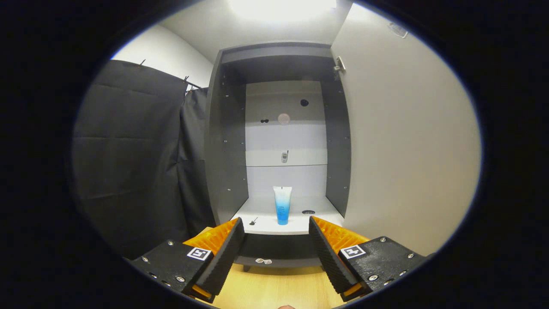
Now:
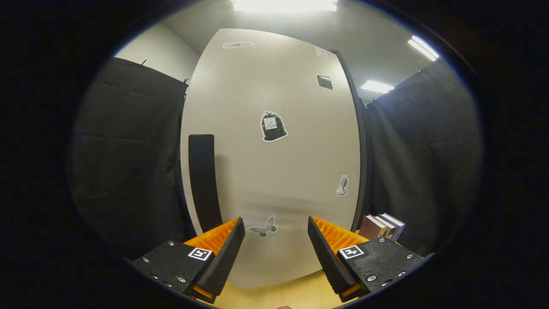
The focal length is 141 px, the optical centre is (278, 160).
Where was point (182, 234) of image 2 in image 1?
[186, 231]
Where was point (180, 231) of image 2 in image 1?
[184, 229]
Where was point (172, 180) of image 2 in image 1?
[174, 178]
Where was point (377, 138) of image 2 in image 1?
hidden
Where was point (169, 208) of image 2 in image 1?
[172, 206]
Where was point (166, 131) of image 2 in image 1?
[167, 129]
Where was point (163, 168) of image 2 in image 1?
[165, 166]
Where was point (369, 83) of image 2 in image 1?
hidden
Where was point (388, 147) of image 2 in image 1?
hidden
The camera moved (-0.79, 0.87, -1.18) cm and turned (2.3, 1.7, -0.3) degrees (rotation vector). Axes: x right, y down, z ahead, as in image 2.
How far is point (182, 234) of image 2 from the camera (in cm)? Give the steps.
Match in image 1: (186, 231)
Lens distortion: too large to triangulate
Depth ≈ 70.2 cm
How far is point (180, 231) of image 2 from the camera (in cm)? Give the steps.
Match in image 1: (184, 229)
Lens distortion: too large to triangulate
Depth ≈ 69.6 cm
